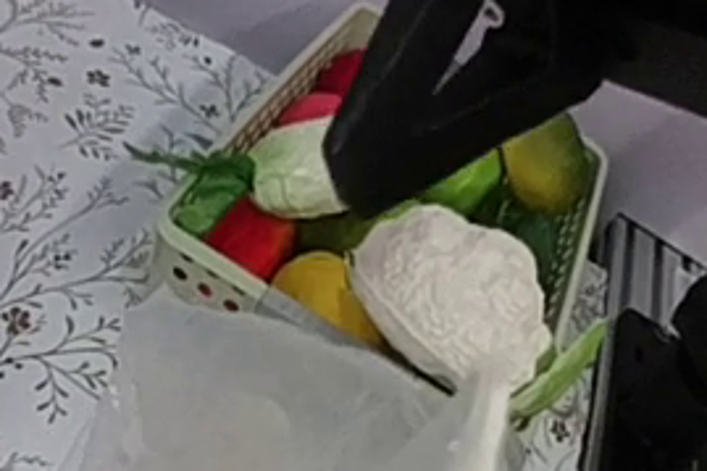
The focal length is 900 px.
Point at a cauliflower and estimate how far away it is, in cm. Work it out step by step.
Location: (448, 288)
Opposite edges: (353, 253), (550, 341)
Size in pixels = √((550 - 353)² + (341 - 253)²) = 216 px
True size ≈ 10.0 cm
Depth = focal length · true size / size in pixels = 900 · 10.0 / 216 = 41.7 cm
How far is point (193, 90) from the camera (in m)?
0.593
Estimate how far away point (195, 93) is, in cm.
59.2
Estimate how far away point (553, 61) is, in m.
0.157
